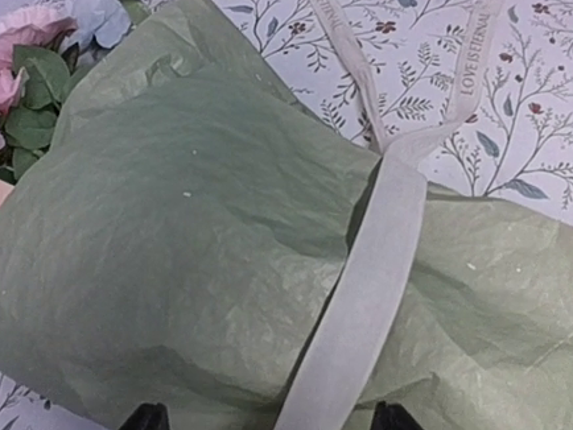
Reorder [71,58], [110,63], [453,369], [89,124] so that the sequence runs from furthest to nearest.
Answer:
[71,58] → [110,63] → [89,124] → [453,369]

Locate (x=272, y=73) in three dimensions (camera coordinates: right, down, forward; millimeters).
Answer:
(-9, -95, 292)

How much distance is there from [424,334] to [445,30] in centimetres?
28.7

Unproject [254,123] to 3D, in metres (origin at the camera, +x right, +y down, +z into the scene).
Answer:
(-0.015, -0.044, 0.213)

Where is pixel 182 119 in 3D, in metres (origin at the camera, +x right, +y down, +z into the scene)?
(-0.048, -0.045, 0.203)

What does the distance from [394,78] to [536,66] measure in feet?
0.404

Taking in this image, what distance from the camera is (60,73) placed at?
23.9cm

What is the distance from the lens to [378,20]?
0.356 meters

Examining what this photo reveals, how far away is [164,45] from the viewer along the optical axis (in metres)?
0.234

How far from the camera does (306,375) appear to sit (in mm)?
147

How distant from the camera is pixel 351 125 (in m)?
0.299

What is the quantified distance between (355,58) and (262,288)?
0.227 metres

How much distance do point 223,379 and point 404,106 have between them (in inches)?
8.99

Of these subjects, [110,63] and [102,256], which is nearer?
[102,256]

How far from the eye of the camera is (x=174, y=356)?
15.5 cm

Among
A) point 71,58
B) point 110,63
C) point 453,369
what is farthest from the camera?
point 71,58

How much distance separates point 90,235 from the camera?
0.546ft

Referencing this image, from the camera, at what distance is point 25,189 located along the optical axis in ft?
0.559

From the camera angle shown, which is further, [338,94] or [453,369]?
[338,94]

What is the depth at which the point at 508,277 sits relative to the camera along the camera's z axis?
0.557 feet

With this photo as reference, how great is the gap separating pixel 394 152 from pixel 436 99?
0.072 meters

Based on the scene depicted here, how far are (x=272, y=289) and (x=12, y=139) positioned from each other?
0.182 m

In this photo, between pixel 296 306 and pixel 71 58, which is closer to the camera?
pixel 296 306
